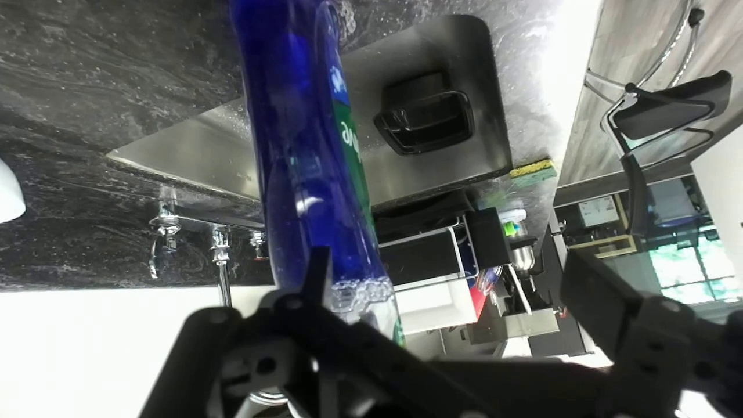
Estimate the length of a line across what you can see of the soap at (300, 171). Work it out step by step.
Actual size ≈ 4.9 cm
Edge pixels: (259, 180), (360, 159)
Apparent size = √((360 - 259)² + (180 - 159)²) = 103 px
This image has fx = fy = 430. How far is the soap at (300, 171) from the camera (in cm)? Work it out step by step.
Distance = focal length · actual size / apparent size = 430 · 4.9 / 103 = 20.5 cm
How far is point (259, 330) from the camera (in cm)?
11.2
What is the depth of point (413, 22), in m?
0.303
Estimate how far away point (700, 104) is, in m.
1.601
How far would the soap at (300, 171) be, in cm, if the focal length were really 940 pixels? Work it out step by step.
Distance = focal length · actual size / apparent size = 940 · 4.9 / 103 = 44.7 cm
